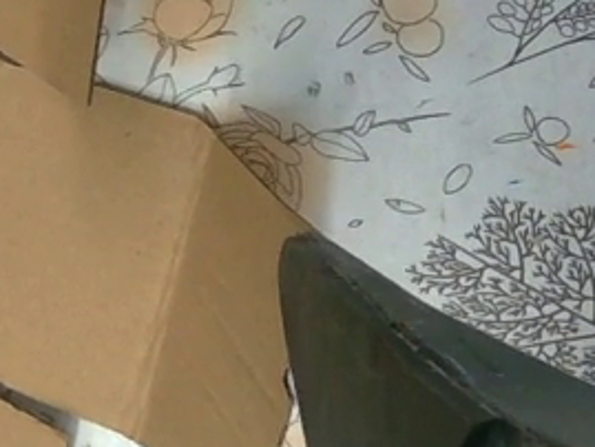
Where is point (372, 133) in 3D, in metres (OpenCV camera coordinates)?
(0.014, -0.019, 0.204)

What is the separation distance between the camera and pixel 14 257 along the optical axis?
236mm

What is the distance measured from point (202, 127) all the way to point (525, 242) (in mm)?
70

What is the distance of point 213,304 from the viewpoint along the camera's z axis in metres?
0.218

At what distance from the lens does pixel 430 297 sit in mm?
216

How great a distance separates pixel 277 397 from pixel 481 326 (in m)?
0.046

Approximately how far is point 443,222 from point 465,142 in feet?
0.059

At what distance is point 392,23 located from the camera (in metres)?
0.193

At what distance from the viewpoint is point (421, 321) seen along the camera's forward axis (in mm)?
110

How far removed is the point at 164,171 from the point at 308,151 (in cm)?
3.3

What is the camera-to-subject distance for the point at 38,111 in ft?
0.715

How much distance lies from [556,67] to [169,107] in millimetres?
79

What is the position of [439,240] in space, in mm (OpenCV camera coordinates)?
(28, 3, 210)

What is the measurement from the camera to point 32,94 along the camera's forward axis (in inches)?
8.51

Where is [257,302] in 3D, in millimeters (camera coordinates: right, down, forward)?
(-9, 16, 206)

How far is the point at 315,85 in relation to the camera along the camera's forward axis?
7.96 inches

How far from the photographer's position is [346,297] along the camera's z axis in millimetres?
119
